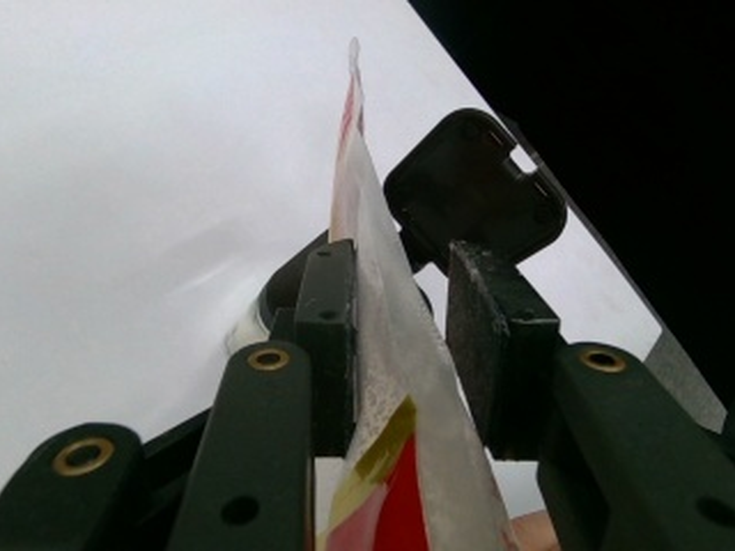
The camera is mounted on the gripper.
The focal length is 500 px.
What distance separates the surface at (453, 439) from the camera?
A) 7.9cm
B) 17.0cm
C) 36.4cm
A)
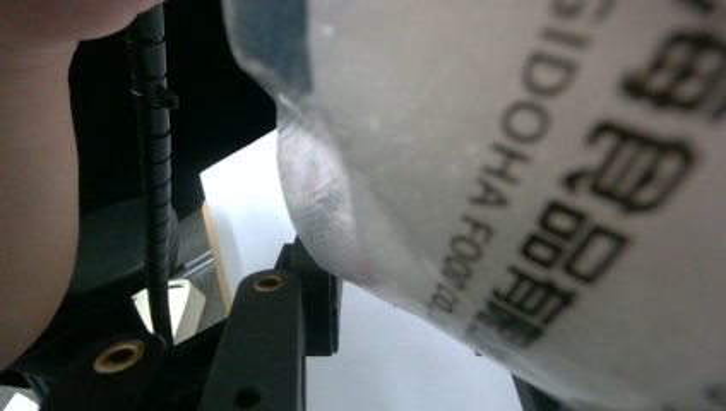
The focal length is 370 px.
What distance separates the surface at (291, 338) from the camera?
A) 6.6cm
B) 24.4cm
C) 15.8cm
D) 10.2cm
A)
